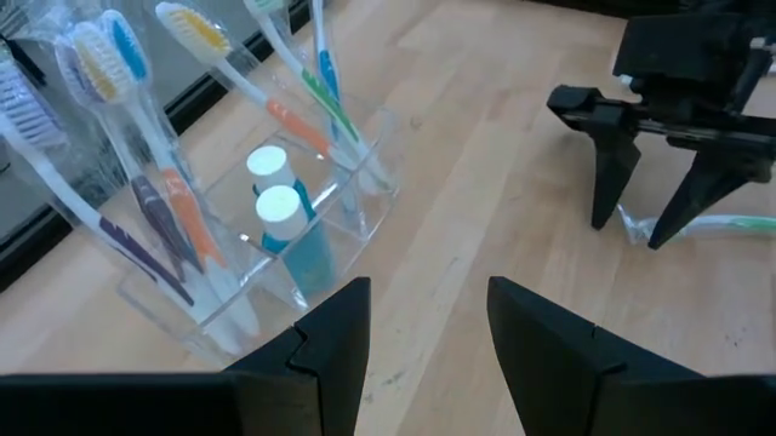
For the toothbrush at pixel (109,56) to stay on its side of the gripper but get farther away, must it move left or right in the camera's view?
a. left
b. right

a

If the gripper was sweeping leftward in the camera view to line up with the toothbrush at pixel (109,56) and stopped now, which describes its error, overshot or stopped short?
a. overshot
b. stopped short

b

